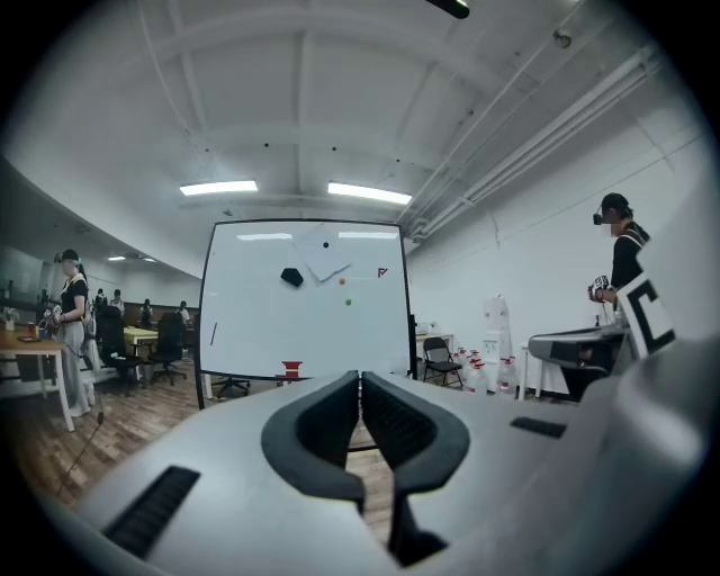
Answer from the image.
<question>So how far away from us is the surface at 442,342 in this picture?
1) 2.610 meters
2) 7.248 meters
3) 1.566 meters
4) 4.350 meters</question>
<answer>1)</answer>
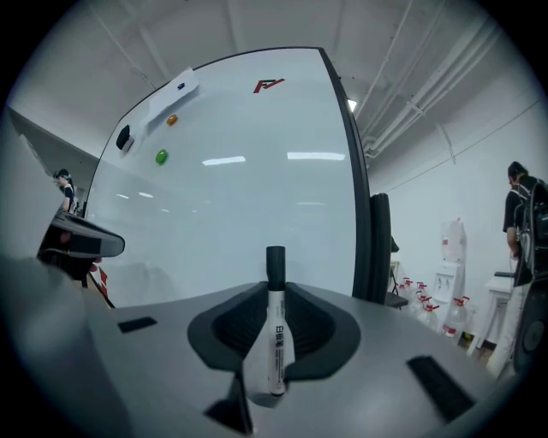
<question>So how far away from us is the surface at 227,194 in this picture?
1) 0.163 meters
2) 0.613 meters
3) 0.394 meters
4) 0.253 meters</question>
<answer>1)</answer>
